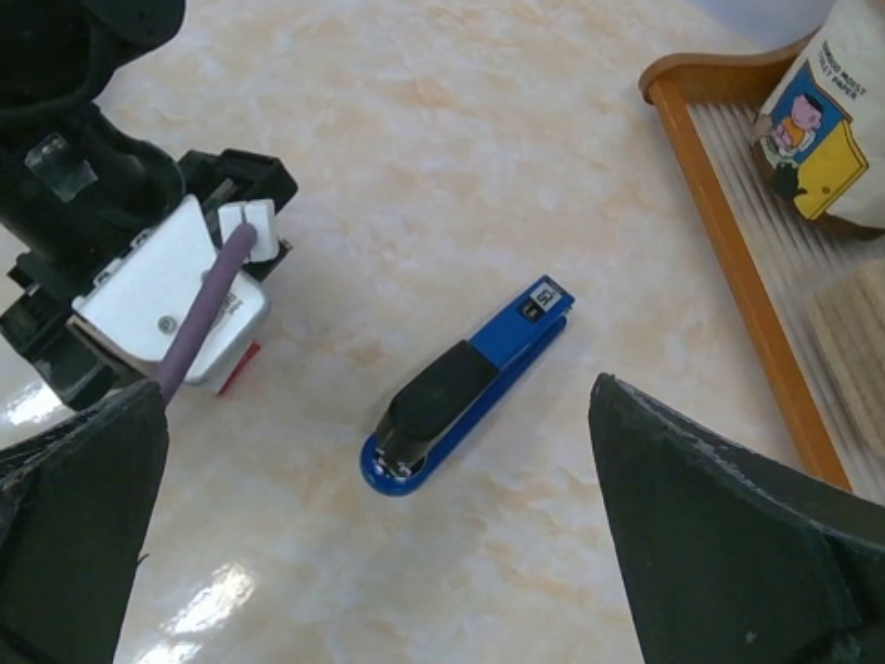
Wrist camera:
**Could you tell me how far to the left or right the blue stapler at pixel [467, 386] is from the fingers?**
3.7 cm right

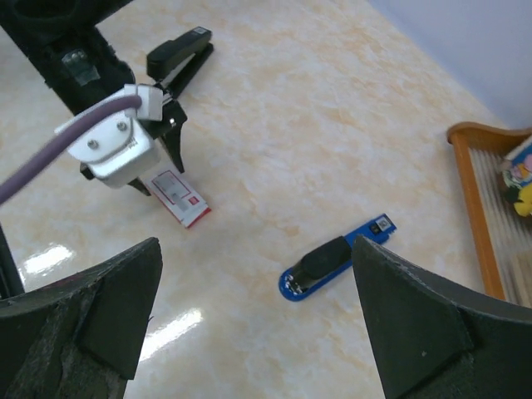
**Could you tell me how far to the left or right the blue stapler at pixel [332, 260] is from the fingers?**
6.9 cm right

